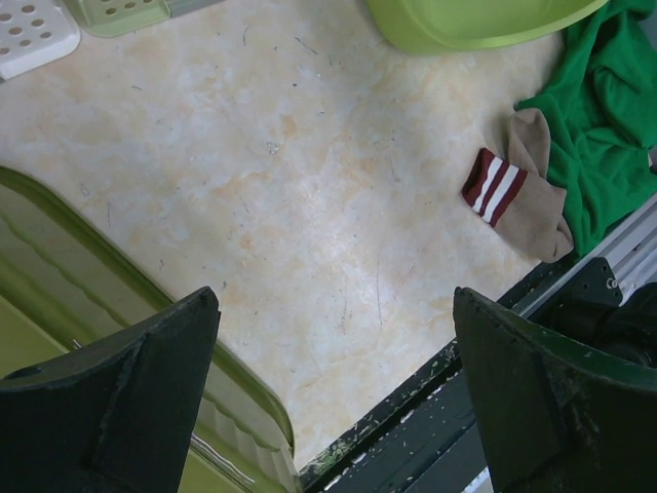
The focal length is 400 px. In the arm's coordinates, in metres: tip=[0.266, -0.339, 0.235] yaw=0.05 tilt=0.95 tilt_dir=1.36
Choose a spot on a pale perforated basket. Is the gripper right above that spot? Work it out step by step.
Pale perforated basket: pixel (39, 33)
Going straight down, the gripper lands at: (255, 278)
Gap right in the picture ≈ -0.156 m
Gap up in the picture ≈ 0.174 m
Picture right, in the arm's axes = (cos(yaw), sin(yaw)) = (cos(0.05), sin(0.05)) = (0.999, 0.050)
Picture up, in the arm's axes = (-sin(yaw), cos(yaw)) = (-0.050, 0.999)
Move = gap right × picture right + gap up × picture up = -0.156 × (0.999, 0.050) + 0.174 × (-0.050, 0.999) = (-0.165, 0.166) m
Target = tip + move = (0.266, -0.339) + (-0.165, 0.166) = (0.101, -0.173) m
Length of the move = √((-0.165)² + 0.166²) = 0.234 m
Lined up (within 0.02 m)? 0.234 ≥ 0.02, so no
